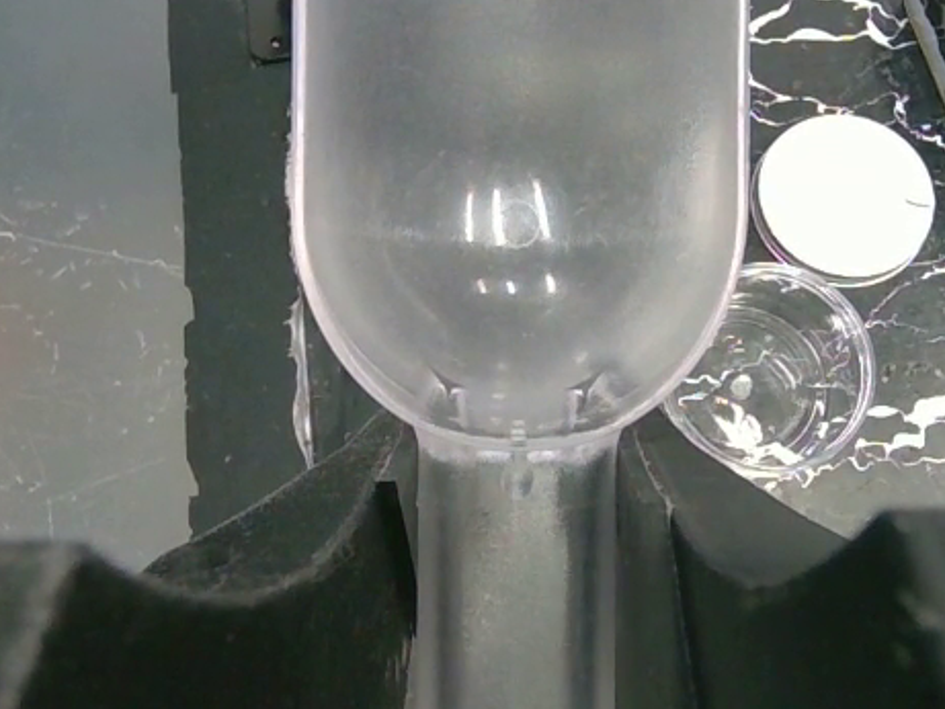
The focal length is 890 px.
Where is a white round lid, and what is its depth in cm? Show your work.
Position in the image: (841, 179)
Edge pixels: (763, 156), (925, 236)
Apparent size = sqrt((925 - 763)^2 + (236 - 156)^2) = 181 px
Real size: about 8.2 cm
Depth = focal length * real size / apparent size = 890 * 8.2 / 181 = 40.3 cm
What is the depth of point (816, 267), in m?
0.41
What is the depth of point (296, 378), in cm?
40.9
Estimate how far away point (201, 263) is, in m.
0.43
